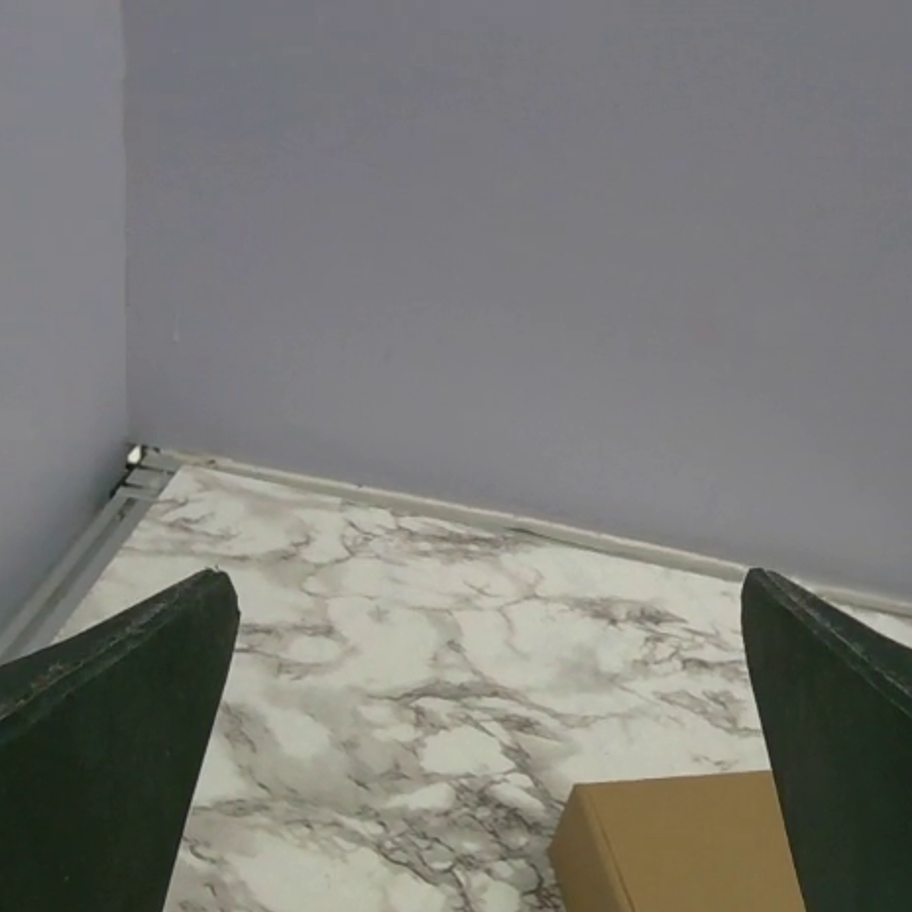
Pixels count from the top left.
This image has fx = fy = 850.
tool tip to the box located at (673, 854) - 33.5 cm
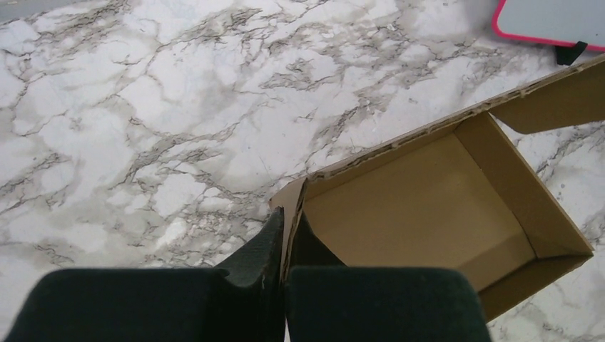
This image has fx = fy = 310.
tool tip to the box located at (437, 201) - 27.5 cm
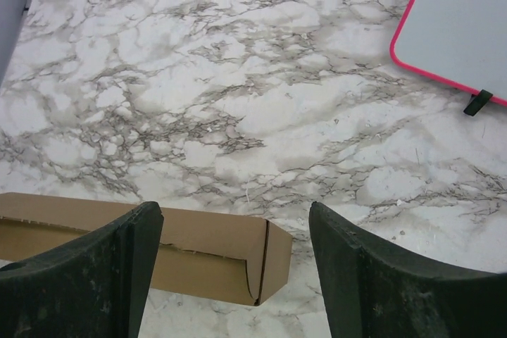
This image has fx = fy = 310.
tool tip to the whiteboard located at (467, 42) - 37.0 cm
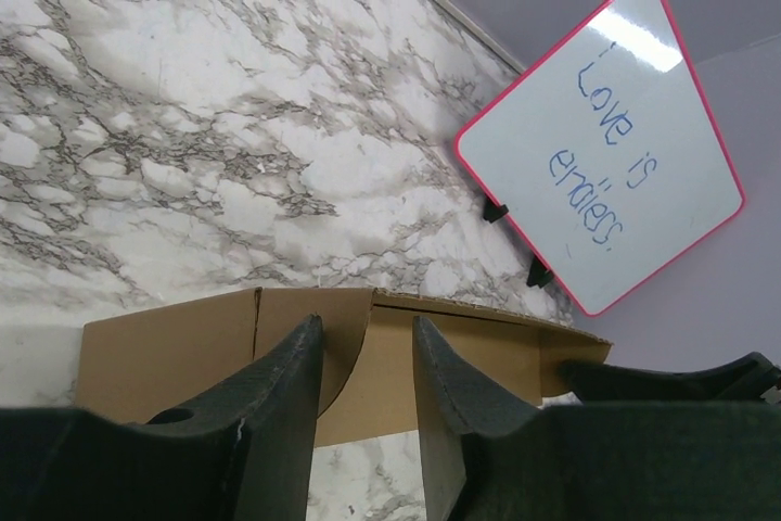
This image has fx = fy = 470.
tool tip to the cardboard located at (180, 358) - 11.3 cm
